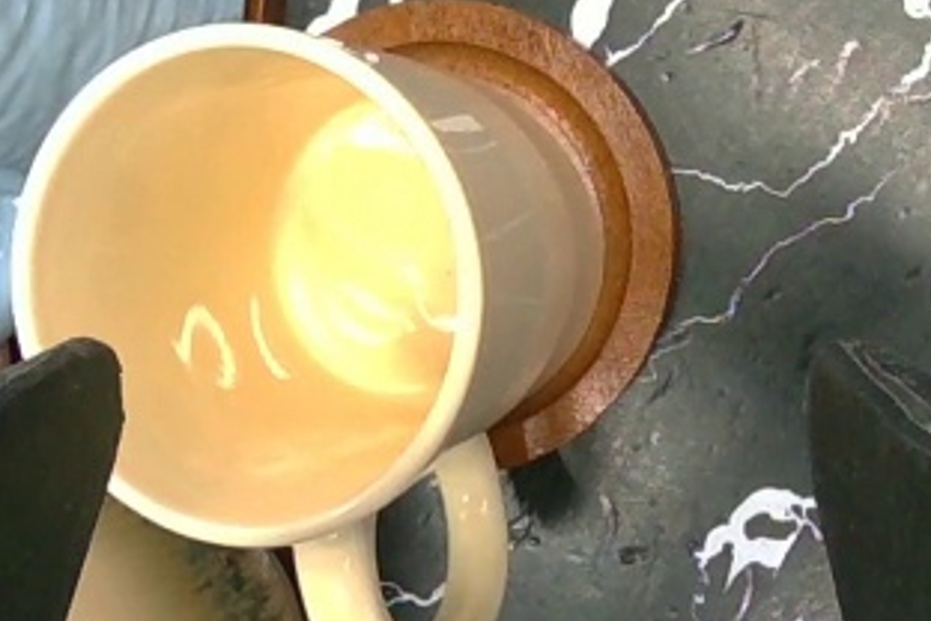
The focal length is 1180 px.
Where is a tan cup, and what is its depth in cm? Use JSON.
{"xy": [332, 249], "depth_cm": 22.4}
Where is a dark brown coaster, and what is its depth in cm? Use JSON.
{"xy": [499, 46], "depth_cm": 26.4}
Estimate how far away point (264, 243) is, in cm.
22.3
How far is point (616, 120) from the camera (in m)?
0.258
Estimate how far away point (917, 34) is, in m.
0.252
